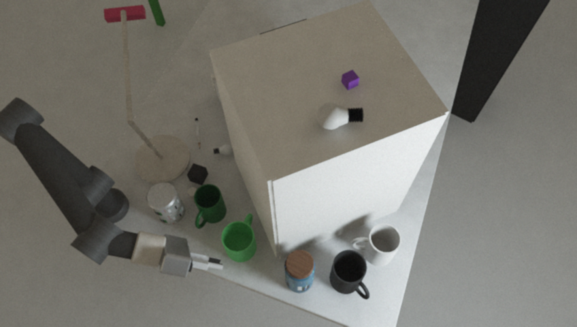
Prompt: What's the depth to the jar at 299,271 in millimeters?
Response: Approximately 979 millimetres.

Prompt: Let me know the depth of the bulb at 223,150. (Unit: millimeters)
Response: Close to 1258 millimetres.

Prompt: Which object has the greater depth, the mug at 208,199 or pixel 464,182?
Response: My answer is pixel 464,182.

